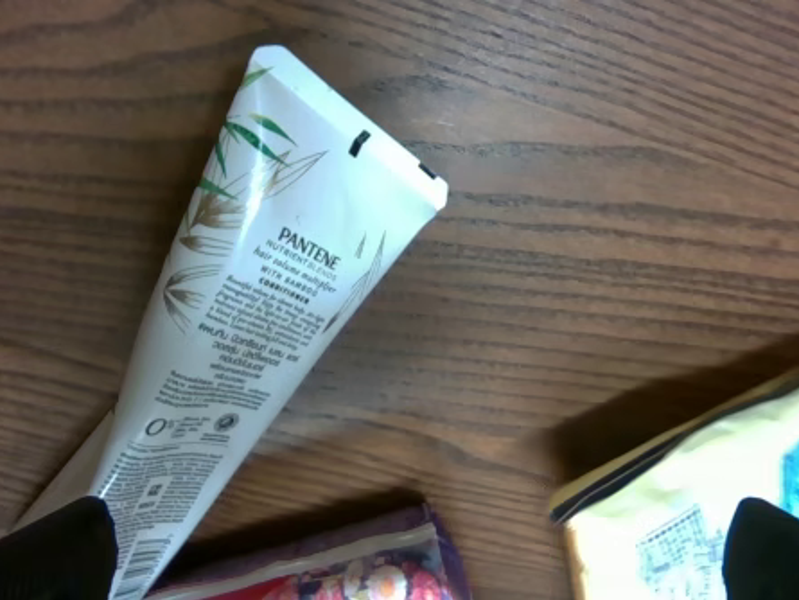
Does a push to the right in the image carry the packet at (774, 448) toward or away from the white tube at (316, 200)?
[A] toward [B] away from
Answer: B
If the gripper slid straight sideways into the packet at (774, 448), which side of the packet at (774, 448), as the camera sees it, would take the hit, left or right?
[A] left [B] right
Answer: A
